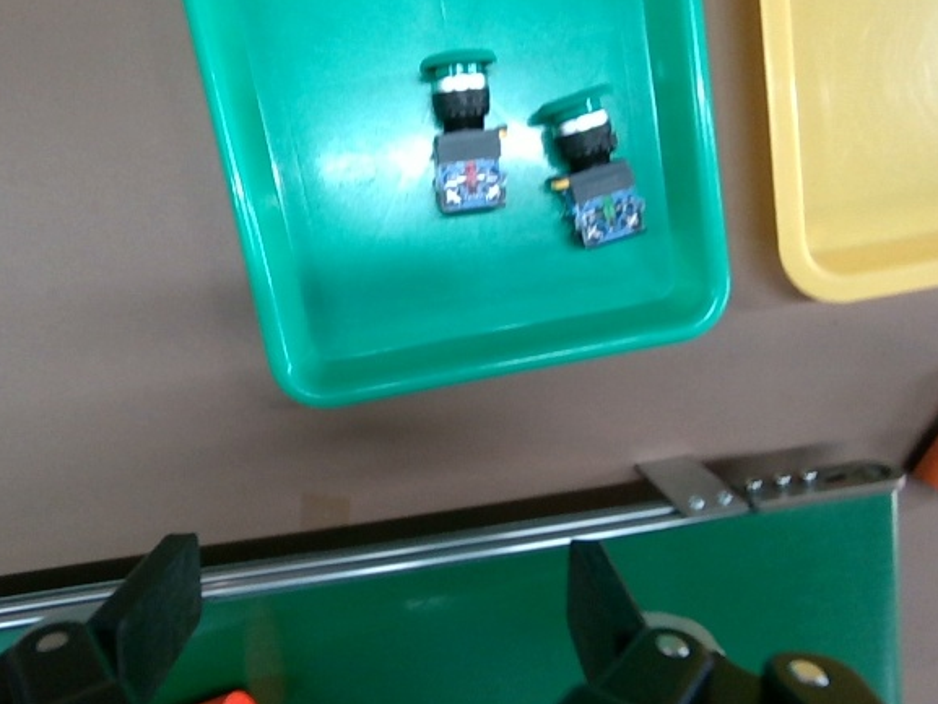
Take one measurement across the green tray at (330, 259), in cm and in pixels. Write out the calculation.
Real size ≈ 25.2 cm
Edge pixels: (225, 172), (712, 124)
Size in the image = √((712 - 225)² + (172 - 124)²) = 489 px
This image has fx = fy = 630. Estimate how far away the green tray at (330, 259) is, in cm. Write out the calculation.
Distance from the camera = focal length · real size / size in the image = 630 · 25.2 / 489 = 32.5 cm
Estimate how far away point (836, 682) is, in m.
0.09
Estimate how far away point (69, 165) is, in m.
0.34
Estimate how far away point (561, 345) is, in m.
0.35
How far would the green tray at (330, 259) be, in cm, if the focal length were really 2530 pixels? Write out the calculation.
Distance from the camera = focal length · real size / size in the image = 2530 · 25.2 / 489 = 130.4 cm
